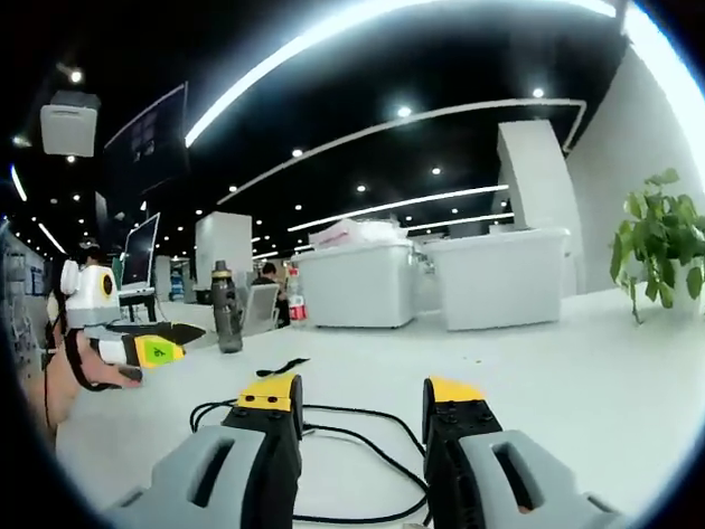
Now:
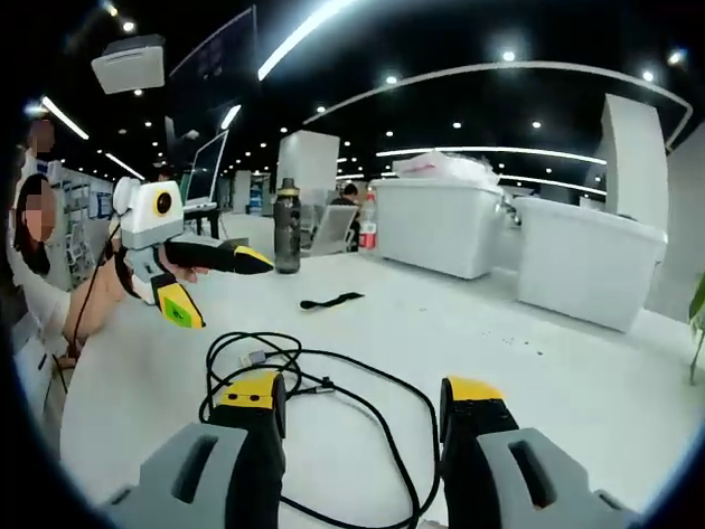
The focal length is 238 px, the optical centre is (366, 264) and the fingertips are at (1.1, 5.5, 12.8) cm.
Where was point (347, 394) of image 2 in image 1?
[330, 429]
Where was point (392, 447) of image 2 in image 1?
[384, 457]
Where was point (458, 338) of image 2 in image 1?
[405, 371]
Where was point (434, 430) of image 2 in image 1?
[414, 436]
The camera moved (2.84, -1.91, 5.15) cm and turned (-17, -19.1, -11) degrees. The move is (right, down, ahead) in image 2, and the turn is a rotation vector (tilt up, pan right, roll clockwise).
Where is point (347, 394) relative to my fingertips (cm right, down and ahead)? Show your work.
In image 1: (330, 429)
Lens distortion: too large to triangulate
Depth by eye ≈ 19.9 cm
Right of the camera ≈ -1.8 cm
Down from the camera ≈ 12.3 cm
From the fingertips = (right, down, depth) − fingertips = (-1.8, 12.3, 19.9) − (1.1, 5.5, 12.8) = (-2.9, 6.8, 7.1) cm
Is that point where the fingertips would close? no
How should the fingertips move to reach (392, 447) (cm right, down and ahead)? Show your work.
In image 1: (384, 457)
Lens distortion: large, but it mostly cancels out here
With the camera's turn undone = (384, 457) rotated by (17, 19.1, 11) degrees = (431, 374)
Parallax in y = 374 − 447 = -73 px
Pixels from centre = 374 − 264 = 110 px
Depth = (focal length × move down − pixels from centre × move ahead) ÷ parallax = (238 × (-1.91) − 110 × 5.15) ÷ (-73) = (-454.58 − 566.5) ÷ (-73) = -1021.08 ÷ (-73) = 14.0 cm
Right of the camera ≈ 1.9 cm
Down from the camera ≈ 14.0 cm
From the fingertips = (right, down, depth) − fingertips = (1.9, 14.0, 14.0) − (1.1, 5.5, 12.8) = (0.8, 8.5, 1.2) cm
Is that point where the fingertips would close? no
